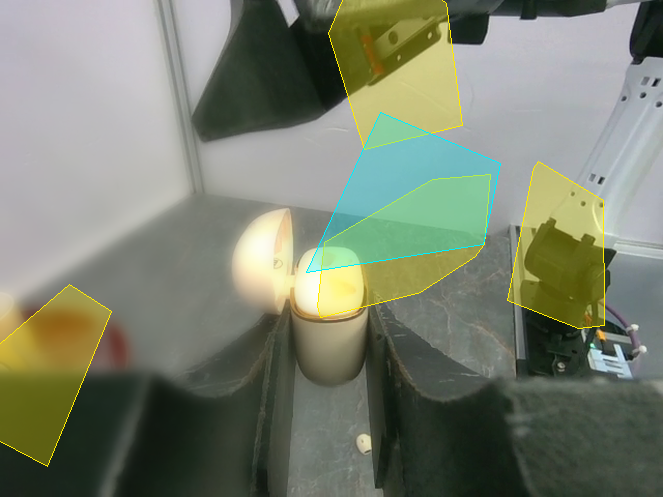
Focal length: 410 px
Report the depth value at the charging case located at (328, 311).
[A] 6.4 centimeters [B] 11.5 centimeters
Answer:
[B] 11.5 centimeters
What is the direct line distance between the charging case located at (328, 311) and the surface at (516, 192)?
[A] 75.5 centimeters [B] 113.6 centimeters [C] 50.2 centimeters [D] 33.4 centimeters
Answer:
[A] 75.5 centimeters
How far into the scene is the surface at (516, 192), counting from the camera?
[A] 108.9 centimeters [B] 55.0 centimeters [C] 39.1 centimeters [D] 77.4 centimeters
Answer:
[D] 77.4 centimeters
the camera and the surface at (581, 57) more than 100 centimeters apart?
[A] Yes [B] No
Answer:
[B] No
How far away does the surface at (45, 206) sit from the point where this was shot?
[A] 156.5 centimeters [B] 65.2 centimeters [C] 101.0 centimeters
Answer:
[B] 65.2 centimeters
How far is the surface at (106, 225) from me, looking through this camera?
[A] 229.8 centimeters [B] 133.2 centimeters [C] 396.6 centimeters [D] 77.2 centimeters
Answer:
[D] 77.2 centimeters
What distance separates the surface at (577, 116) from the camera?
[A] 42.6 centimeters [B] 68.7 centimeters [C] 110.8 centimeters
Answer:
[B] 68.7 centimeters
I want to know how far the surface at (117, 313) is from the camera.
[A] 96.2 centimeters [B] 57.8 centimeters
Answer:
[B] 57.8 centimeters
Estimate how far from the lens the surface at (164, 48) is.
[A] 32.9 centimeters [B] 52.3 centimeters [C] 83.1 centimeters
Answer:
[C] 83.1 centimeters
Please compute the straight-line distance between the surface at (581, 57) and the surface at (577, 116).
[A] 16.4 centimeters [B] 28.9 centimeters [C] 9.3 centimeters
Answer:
[C] 9.3 centimeters
